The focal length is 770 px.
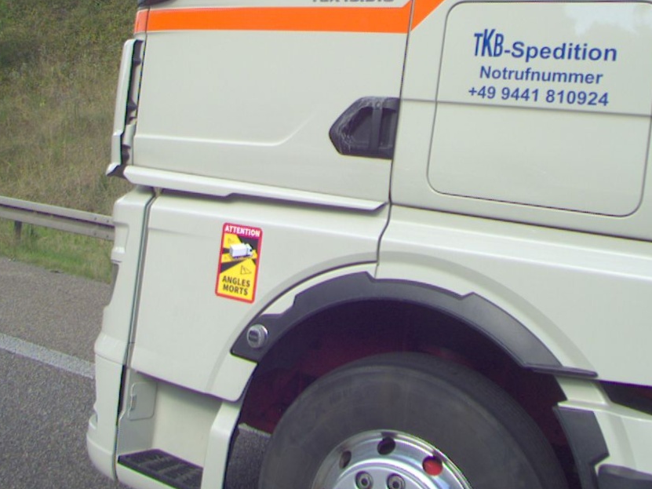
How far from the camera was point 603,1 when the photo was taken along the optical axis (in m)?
2.16

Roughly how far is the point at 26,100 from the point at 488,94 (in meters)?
20.2

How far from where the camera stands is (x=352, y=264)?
248cm

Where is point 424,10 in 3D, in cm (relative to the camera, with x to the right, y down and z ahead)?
(30, -70, 239)

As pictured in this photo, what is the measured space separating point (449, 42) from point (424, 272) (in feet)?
2.22

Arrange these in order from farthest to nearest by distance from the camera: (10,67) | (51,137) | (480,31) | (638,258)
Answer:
(10,67) → (51,137) → (480,31) → (638,258)

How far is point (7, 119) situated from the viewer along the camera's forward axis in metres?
18.9

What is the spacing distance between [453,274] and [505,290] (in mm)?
158

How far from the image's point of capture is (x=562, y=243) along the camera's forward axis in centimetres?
225

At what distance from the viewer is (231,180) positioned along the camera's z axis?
273cm

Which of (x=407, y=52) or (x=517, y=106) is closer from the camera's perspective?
(x=517, y=106)

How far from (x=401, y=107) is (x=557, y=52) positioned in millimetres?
479

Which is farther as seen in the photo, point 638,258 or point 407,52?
point 407,52

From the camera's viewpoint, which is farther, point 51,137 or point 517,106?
point 51,137

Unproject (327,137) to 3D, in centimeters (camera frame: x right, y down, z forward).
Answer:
(0, -34, 255)

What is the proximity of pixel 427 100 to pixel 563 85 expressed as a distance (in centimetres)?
40

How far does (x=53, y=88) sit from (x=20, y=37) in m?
4.11

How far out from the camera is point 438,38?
236cm

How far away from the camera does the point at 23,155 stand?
17371 millimetres

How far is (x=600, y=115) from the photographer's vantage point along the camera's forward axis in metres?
2.17

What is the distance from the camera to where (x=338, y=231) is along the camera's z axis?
253cm

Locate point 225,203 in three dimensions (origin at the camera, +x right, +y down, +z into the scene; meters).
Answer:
(-0.36, -0.14, 2.76)

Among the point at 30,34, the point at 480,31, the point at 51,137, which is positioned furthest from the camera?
the point at 30,34
